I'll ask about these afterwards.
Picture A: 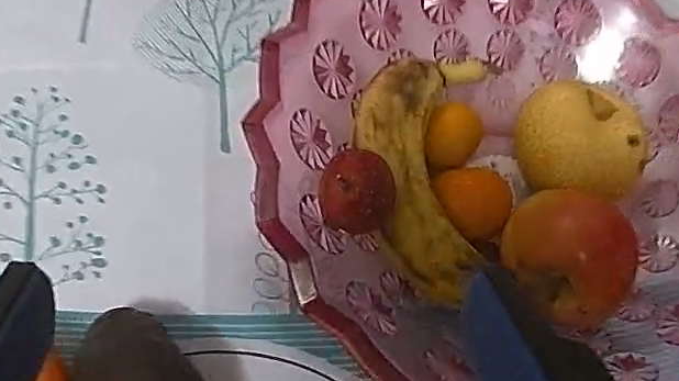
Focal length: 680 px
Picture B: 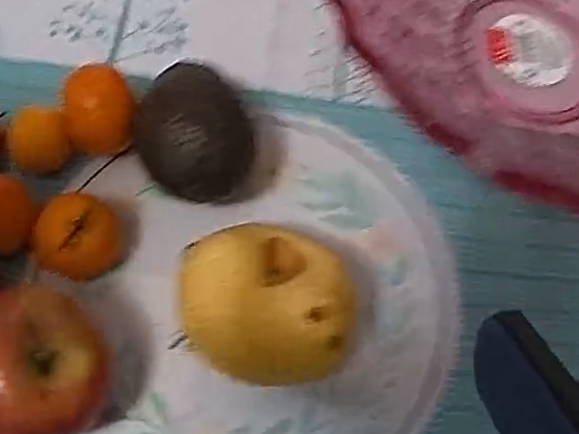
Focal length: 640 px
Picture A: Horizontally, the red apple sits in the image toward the right.
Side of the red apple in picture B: left.
